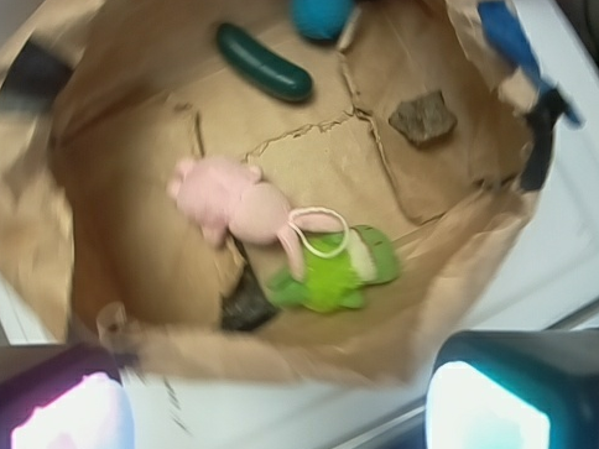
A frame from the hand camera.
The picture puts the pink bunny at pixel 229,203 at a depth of 225 millimetres.
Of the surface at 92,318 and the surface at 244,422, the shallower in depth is the surface at 92,318.
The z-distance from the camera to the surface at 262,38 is 276 millimetres.
